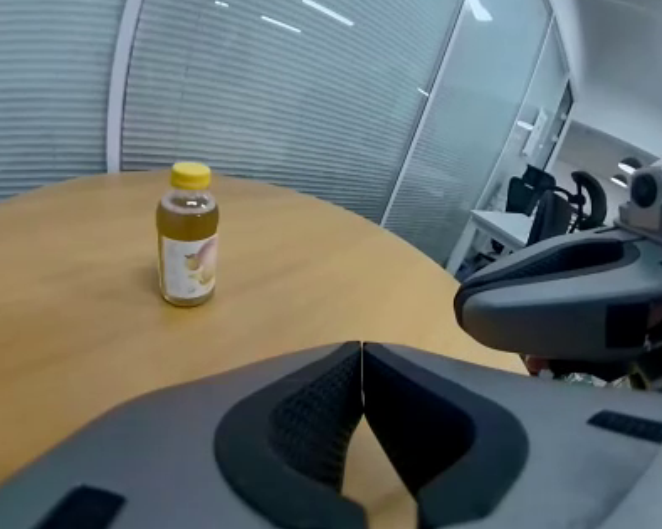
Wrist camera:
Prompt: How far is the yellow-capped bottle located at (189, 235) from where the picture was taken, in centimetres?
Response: 25.2 cm.

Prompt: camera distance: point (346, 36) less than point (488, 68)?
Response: Yes.

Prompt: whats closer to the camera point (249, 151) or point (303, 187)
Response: Point (249, 151).

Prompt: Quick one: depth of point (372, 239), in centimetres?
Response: 61.6 cm.

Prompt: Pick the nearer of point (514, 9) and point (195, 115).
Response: Point (195, 115).

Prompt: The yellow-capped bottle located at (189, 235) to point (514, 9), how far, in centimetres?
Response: 191.9 cm.

